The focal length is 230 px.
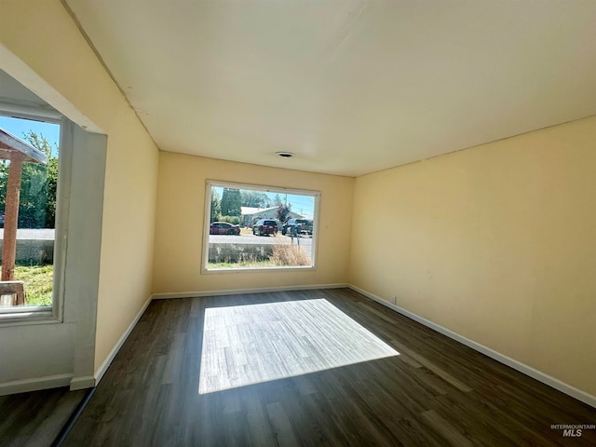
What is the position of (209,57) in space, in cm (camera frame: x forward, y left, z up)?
(148, 56, 105)

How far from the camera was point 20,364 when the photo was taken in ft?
5.52

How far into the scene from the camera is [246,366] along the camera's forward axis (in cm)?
216

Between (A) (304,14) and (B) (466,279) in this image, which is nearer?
(A) (304,14)

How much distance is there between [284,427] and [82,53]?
263 centimetres

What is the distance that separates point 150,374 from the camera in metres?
1.98

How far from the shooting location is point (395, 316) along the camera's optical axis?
3.55 metres

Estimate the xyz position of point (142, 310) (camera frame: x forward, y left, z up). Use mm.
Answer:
(3166, 2100, -1179)

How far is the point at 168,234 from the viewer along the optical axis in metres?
3.75

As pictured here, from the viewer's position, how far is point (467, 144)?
277 cm

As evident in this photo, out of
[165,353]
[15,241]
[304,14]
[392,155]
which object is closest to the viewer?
[304,14]

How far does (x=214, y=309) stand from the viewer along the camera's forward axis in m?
3.40

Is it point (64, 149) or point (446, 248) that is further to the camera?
point (446, 248)

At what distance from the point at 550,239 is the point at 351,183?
3.22 meters

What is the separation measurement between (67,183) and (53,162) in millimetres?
211

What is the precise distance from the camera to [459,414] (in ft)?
5.66

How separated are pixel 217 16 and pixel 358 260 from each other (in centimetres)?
428

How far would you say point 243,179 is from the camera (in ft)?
13.6

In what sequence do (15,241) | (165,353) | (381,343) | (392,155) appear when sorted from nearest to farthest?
(15,241) < (165,353) < (381,343) < (392,155)

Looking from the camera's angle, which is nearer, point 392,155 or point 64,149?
point 64,149

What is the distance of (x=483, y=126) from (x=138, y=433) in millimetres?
3643

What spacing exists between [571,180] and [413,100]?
163 cm

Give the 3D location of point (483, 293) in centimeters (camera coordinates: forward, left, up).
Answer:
(265, -211, -80)
